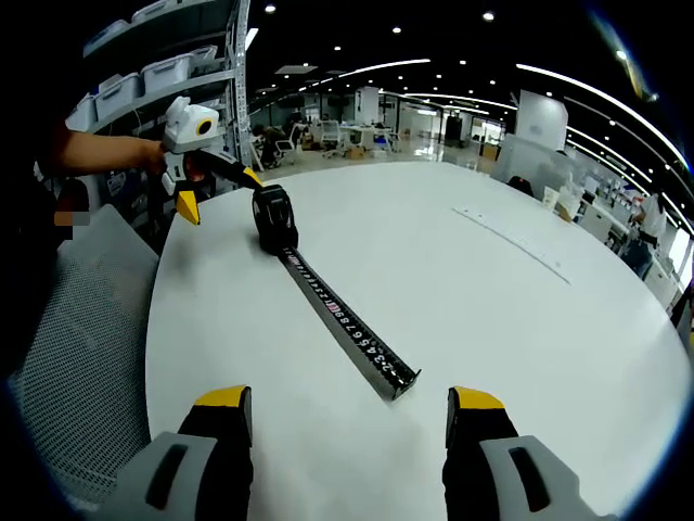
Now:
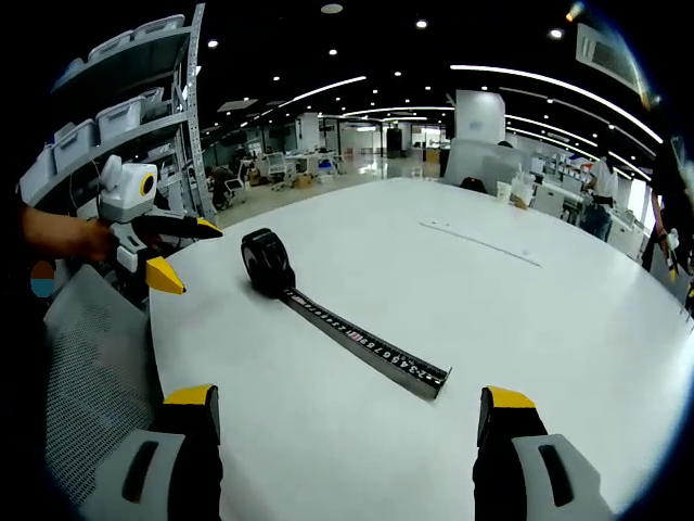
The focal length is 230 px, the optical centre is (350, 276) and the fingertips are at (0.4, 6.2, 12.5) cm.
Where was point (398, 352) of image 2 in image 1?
[370, 335]
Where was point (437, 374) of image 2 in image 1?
[404, 372]
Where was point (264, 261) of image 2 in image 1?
[267, 216]
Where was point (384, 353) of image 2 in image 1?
[355, 332]
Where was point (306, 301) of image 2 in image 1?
[301, 262]
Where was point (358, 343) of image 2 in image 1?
[333, 315]
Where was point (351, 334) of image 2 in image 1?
[330, 304]
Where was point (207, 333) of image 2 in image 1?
[203, 276]
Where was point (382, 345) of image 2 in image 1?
[356, 323]
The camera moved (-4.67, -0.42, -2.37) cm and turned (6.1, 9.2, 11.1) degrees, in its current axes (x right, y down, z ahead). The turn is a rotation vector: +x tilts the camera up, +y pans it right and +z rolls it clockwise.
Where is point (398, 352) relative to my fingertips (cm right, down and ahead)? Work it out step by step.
Match in image 1: (370, 335)
Lens distortion: small
Without the rotation = (370, 335) rotated by (-6.1, -9.2, -11.1) degrees = (347, 360)
Parallax in x = 347 - 398 = -51 px
Pixels from centre = 347 - 350 = -3 px
Depth = (focal length * move right - pixels from centre * move ahead) / parallax = (230 * (-4.67) - (-3) * (-2.37)) / (-51) = (-1074.1 - 7.11) / (-51) = -1081.21 / (-51) = 21.2 cm
Right of the camera: about 4.7 cm
Down from the camera: about 7.4 cm
Offset = (right, down, depth) - fingertips = (4.7, 7.4, 21.2) - (0.4, 6.2, 12.5) = (4.3, 1.2, 8.7) cm
If I closed now, would that point be between the fingertips? no
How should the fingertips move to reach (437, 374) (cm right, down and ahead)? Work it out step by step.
Match in image 1: (404, 372)
Lens distortion: too large to triangulate
Depth: about 18.0 cm
Right of the camera: about 7.7 cm
Down from the camera: about 8.7 cm
Offset = (right, down, depth) - fingertips = (7.7, 8.7, 18.0) - (0.4, 6.2, 12.5) = (7.3, 2.5, 5.5) cm
If I closed now, would that point be between the fingertips? no
